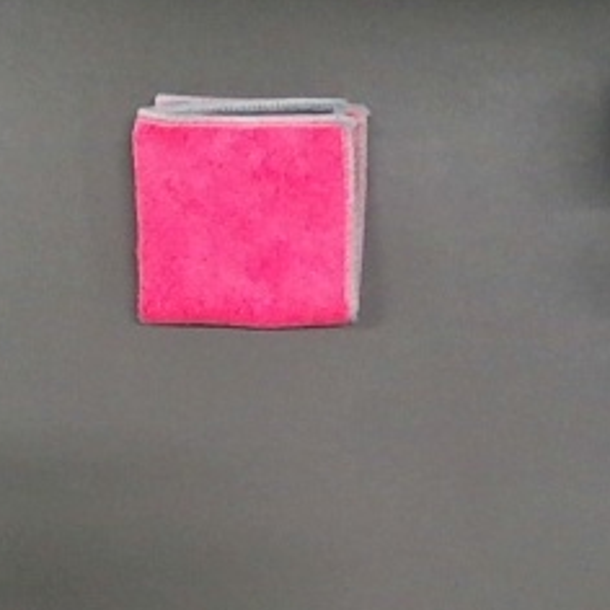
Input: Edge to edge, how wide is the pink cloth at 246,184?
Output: roughly 0.119 m
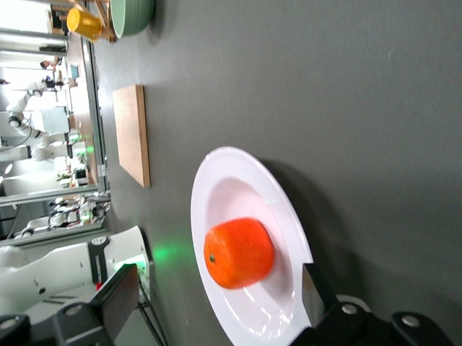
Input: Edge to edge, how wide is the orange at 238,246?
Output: roughly 0.067 m
